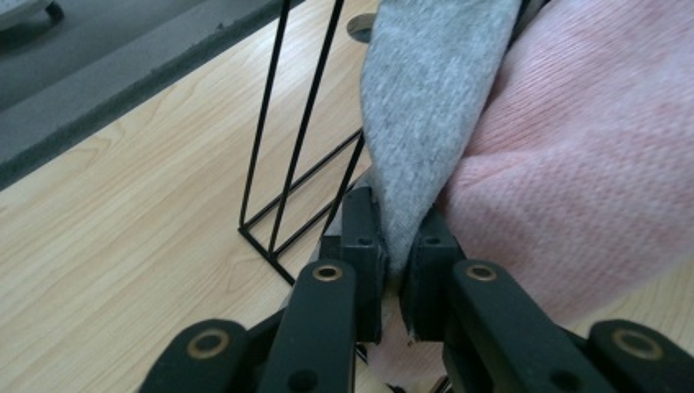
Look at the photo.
camera range to the pink hat at (590, 164):
0.069m
the pink hat at (590, 164) distance from the grey hat at (426, 105):
0.034m
the spot at (449, 67) / the spot at (169, 261) distance:
0.220m
the spot at (472, 126) ↔ the spot at (568, 313) distance:
0.050m
